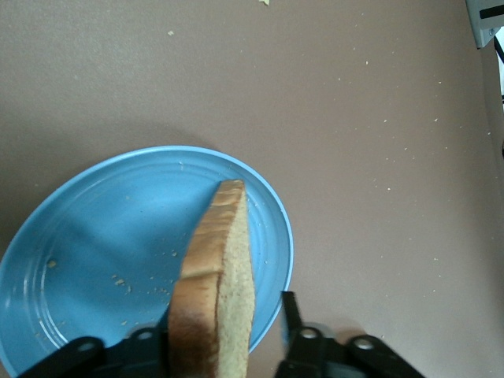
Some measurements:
In order to be centred horizontally, the plate at <101, 237> would have to be shifted to the right.
Moving the bread at <225, 252> over to the plate at <101, 237> requires a horizontal shift in the frame to the left.
